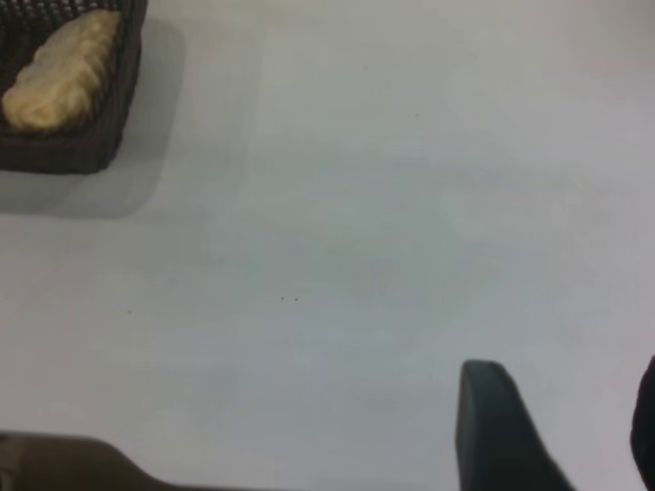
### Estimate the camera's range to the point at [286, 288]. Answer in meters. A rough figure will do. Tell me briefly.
The z-distance from the camera to the point at [286, 288] is 0.45 m.

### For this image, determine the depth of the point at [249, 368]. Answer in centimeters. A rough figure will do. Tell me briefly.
Looking through the camera, the point at [249, 368] is about 42 cm away.

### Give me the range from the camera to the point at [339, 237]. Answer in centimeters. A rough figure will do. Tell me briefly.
The point at [339, 237] sits 47 cm from the camera.

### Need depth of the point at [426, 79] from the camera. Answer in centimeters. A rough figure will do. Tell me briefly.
Relative to the camera, the point at [426, 79] sits at a depth of 54 cm.

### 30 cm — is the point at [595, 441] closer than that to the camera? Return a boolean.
false

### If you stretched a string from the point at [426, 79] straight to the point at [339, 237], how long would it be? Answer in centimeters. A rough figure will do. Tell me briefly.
The Euclidean distance from the point at [426, 79] to the point at [339, 237] measures 17 cm.

